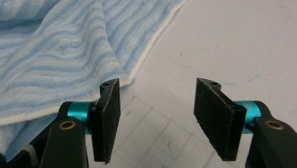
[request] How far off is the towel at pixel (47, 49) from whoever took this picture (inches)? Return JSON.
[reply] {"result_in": 8.0}
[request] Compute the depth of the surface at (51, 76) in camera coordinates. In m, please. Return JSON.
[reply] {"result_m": 0.179}
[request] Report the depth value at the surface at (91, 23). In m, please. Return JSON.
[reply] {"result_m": 0.216}
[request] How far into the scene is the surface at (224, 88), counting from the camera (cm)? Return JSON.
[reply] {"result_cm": 16.8}
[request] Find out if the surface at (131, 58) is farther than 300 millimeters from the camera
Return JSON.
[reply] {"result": false}
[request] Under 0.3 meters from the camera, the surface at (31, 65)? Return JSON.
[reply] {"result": true}
